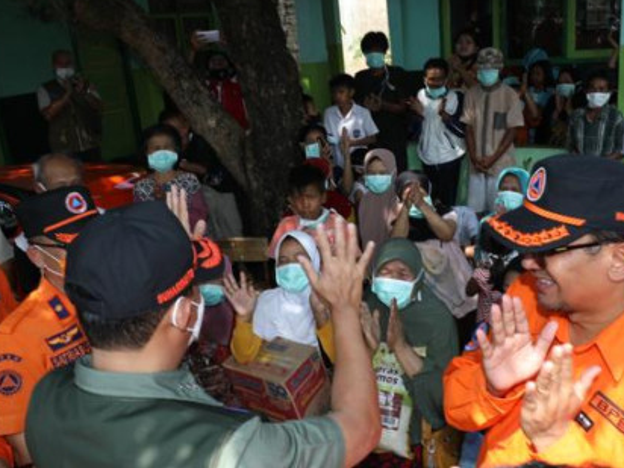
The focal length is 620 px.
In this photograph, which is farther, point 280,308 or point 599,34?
point 599,34

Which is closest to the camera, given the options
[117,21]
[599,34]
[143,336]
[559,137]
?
[143,336]

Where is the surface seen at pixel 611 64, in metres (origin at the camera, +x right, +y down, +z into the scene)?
(3.86, -2.19, 7.76)

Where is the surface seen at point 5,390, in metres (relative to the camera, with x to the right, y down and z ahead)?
(-1.06, 0.54, 2.25)

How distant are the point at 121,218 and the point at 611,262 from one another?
48.6 inches

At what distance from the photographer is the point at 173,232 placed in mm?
1524

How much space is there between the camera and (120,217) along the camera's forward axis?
1.52 metres

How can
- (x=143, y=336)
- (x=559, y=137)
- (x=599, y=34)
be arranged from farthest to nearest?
(x=599, y=34) > (x=559, y=137) > (x=143, y=336)

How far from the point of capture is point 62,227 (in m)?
2.72

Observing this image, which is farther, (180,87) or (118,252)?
(180,87)

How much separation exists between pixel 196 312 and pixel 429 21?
342 inches

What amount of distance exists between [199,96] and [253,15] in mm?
793

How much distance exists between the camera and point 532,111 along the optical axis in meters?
6.59

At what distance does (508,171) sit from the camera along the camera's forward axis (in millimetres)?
4297

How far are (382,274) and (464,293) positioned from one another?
1279 millimetres

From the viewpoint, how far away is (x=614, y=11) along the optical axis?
822 cm

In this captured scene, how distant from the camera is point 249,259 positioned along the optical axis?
437cm

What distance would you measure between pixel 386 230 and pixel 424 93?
241 cm

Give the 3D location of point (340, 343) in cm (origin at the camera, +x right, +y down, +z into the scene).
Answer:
(7, 27, 154)

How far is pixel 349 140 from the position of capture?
6.10m

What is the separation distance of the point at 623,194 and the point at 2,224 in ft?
14.3

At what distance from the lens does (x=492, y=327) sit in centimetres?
165
